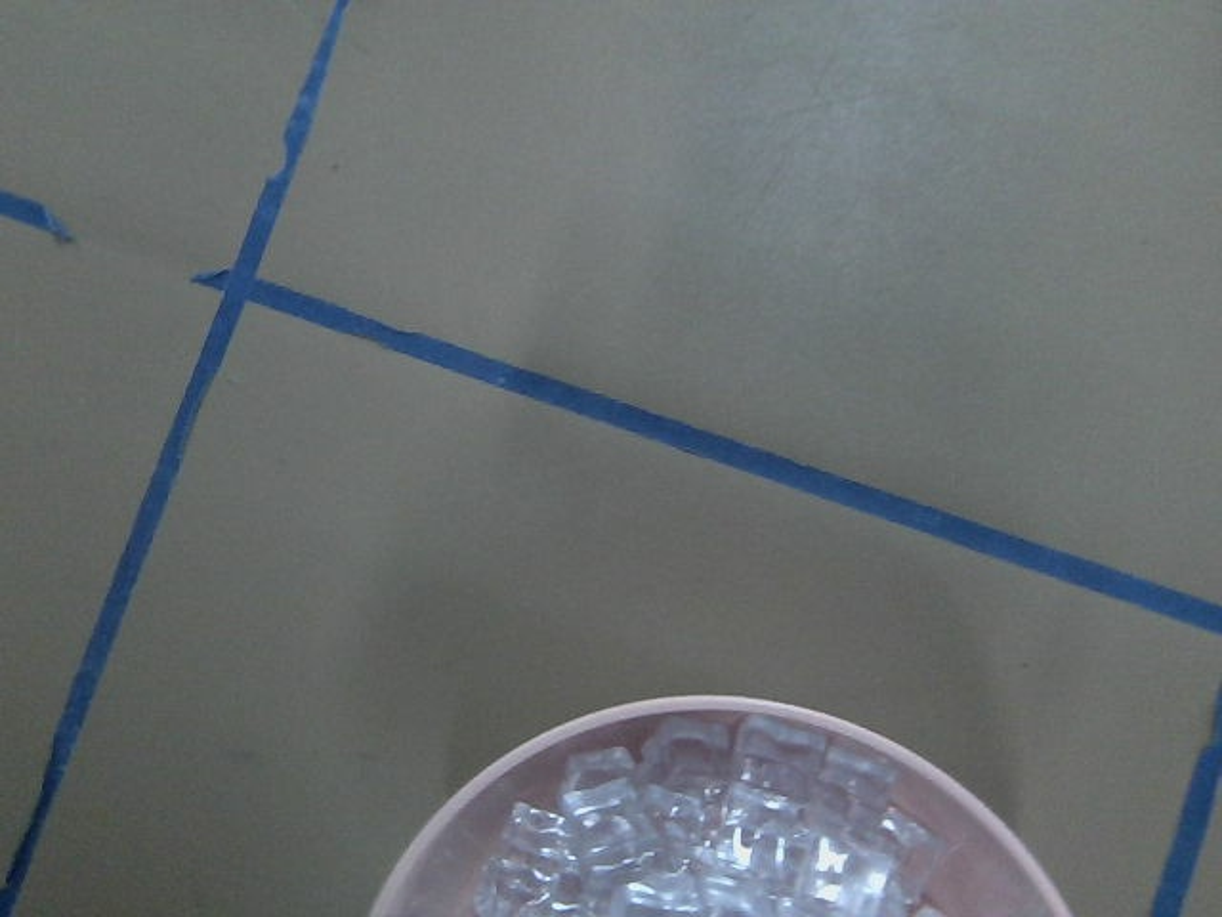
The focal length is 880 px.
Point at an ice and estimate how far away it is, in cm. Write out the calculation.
Location: (778, 755)
Opposite edges: (736, 743), (818, 769)
Apparent size = sqrt((818 - 736)^2 + (769 - 743)^2) = 86 px
Physical size ≈ 2.6 cm
Depth = focal length * physical size / apparent size = 880 * 2.6 / 86 = 26.6 cm
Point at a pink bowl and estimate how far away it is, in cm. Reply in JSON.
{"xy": [990, 877], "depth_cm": 25.0}
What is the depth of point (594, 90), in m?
0.351
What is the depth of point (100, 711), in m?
0.346
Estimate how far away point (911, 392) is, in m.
0.334
